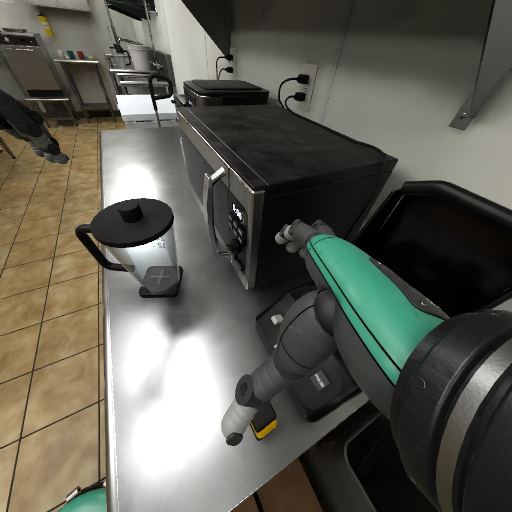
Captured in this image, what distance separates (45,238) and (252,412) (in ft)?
8.061

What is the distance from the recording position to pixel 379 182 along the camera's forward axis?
421 mm

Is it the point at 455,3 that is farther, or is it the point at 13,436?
the point at 13,436

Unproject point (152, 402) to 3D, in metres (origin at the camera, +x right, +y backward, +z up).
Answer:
(-0.187, -0.364, -0.265)

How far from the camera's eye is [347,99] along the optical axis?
57.2 cm

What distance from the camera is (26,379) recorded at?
3.475 feet

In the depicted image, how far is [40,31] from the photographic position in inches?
125.13

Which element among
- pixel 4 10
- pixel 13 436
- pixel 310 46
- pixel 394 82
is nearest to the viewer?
pixel 394 82

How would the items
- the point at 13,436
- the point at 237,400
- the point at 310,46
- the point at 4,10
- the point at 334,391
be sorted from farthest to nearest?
the point at 4,10, the point at 13,436, the point at 310,46, the point at 334,391, the point at 237,400

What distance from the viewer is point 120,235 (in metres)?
0.348

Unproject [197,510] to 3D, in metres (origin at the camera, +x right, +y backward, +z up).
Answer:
(-0.083, -0.285, -0.360)

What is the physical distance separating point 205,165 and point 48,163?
3537mm

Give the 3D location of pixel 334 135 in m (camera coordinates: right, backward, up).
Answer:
(0.202, -0.518, 0.310)

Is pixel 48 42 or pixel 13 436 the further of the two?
pixel 48 42

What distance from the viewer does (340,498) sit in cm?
49.7

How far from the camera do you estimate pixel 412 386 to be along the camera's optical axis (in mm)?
53

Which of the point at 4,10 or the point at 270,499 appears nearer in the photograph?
the point at 270,499

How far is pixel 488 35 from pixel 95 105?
5495 millimetres

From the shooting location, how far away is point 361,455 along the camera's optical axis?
946mm

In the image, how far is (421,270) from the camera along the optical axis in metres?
0.361

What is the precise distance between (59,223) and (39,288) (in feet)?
2.547

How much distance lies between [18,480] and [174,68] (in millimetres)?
3095

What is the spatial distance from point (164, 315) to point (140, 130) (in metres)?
1.402
